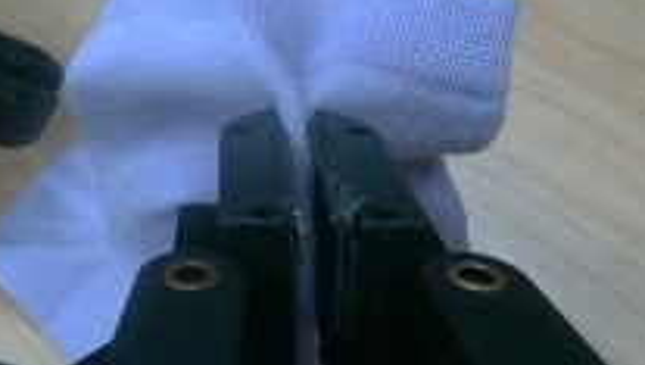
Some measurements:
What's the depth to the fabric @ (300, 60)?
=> 10.2 centimetres
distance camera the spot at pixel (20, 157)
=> 23.6 centimetres
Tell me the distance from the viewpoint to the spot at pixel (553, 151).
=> 22.7 centimetres
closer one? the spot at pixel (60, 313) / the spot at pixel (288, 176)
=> the spot at pixel (288, 176)
